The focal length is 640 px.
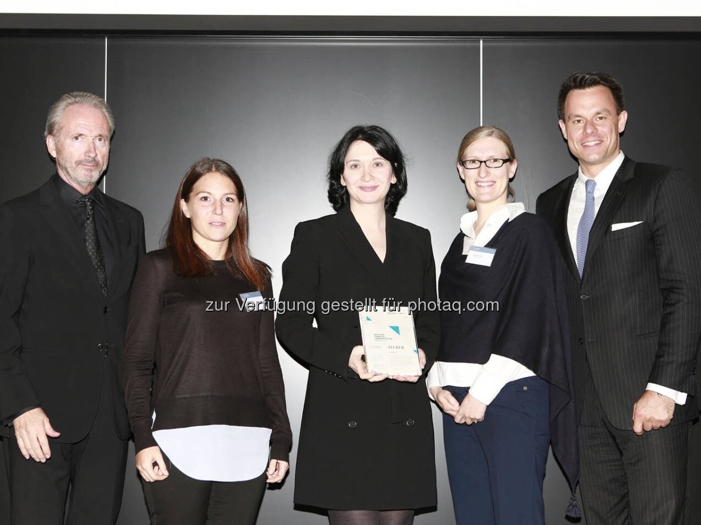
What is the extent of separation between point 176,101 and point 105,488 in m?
2.01

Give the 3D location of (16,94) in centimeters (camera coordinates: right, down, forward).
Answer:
(-181, -91, 351)

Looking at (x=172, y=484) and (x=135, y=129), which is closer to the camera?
(x=172, y=484)

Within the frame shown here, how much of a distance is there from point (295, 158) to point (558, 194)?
1415 mm

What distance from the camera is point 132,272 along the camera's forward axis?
2926 millimetres

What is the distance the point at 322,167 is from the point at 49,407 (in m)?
1.81

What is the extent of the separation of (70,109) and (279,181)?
1.10m

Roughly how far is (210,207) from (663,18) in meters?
2.72

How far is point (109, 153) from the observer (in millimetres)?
3411

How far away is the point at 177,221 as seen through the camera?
2.75 m

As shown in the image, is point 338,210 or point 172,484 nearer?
point 172,484

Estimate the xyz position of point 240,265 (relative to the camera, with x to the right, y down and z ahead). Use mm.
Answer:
(-474, 13, 2777)

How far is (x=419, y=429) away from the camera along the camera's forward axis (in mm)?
2605

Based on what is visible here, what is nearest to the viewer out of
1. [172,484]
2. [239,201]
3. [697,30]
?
[172,484]

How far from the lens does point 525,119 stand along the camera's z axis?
11.7 feet

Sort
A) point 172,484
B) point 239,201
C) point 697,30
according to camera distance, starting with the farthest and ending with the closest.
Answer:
1. point 697,30
2. point 239,201
3. point 172,484

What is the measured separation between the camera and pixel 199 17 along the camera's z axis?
11.7 feet

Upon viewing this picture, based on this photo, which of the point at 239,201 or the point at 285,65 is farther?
the point at 285,65

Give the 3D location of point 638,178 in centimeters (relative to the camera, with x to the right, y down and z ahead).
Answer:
(129, -38, 286)

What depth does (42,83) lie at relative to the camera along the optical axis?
352cm

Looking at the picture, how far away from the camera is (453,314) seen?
109 inches

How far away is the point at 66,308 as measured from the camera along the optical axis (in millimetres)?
2747

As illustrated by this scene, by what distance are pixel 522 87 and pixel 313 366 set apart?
6.59ft
